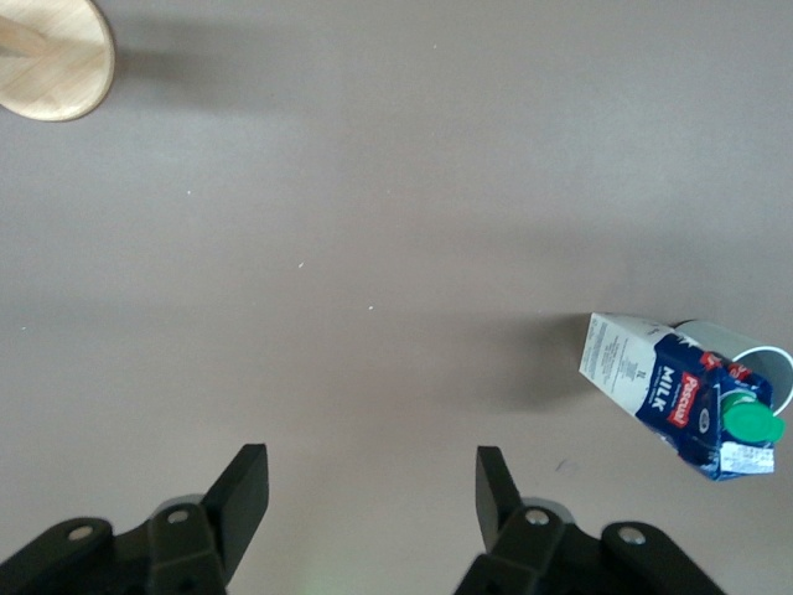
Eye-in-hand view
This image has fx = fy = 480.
How much distance separates the camera from the green cap in cm? Tell me briefly. Answer: Seen from the camera, the green cap lies at a depth of 34.4 cm.
What's the horizontal offset of the green cap from the tool tip in this view in cm? Tell me briefly. Answer: Measured left/right from the fingertips, the green cap sits 26.1 cm to the right.
